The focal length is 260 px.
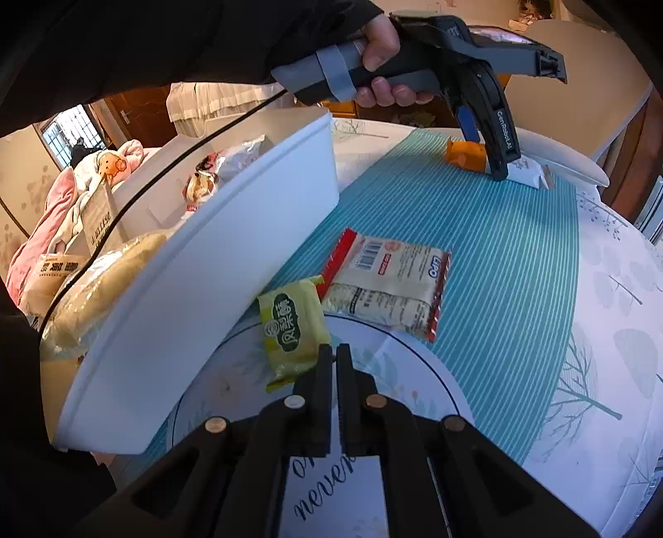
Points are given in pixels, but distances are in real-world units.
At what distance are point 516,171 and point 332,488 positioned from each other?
32.6cm

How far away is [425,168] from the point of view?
0.239 meters

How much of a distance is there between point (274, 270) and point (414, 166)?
182 mm

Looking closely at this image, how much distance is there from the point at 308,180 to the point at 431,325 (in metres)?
0.142

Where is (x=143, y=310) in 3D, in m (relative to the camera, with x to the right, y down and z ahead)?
(-0.110, 0.015, 0.117)

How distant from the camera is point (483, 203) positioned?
0.201m

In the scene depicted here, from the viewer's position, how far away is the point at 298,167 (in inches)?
6.91

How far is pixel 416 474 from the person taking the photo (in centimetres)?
4.7

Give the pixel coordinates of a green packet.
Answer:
(292, 327)

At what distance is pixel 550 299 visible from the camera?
14.0 centimetres

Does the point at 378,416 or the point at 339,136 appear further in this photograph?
the point at 339,136

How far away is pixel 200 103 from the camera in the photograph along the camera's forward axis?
1248 millimetres

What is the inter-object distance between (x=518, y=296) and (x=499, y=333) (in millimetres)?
36

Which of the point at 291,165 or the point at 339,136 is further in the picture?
the point at 339,136

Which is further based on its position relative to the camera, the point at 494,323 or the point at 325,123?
the point at 325,123

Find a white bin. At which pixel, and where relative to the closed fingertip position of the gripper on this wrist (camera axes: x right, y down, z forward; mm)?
[199, 265], offset (-84, -49, 14)

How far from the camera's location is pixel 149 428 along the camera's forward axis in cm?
13.7

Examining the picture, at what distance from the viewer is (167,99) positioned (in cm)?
147.5

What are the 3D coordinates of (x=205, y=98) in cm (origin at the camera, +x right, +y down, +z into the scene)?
(-85.2, -125.3, 119.3)
